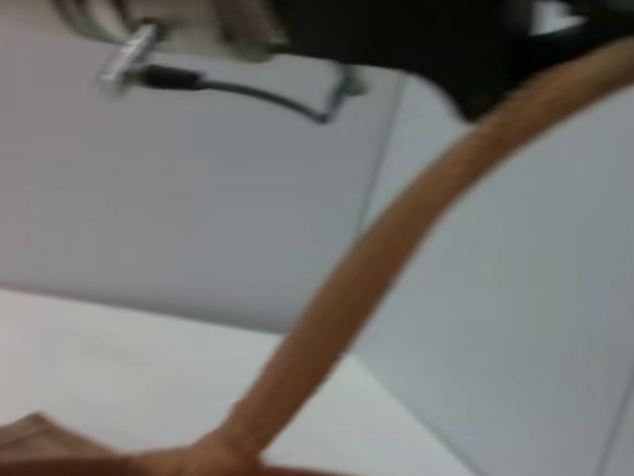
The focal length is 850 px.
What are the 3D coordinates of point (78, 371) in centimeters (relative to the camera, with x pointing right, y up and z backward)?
(-18.1, -10.1, -64.8)

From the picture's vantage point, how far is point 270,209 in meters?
0.848

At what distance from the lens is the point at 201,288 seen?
2.774ft

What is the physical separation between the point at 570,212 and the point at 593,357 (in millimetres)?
106

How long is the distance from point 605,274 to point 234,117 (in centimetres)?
38.6

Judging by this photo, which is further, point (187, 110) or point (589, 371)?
point (187, 110)

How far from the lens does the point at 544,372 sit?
2.017ft

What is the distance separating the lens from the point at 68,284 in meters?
0.799

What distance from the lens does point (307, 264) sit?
877 mm

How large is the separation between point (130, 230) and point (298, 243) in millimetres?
171

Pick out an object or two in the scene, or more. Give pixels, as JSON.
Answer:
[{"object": "handle", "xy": [412, 238]}]

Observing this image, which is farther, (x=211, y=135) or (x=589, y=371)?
(x=211, y=135)

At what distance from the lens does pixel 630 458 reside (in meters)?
0.536

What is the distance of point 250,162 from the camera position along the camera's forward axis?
828 millimetres

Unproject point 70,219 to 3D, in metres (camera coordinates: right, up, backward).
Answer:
(-0.226, 0.017, -0.783)

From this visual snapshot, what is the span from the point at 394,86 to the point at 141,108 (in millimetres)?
254

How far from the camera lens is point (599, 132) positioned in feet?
1.988
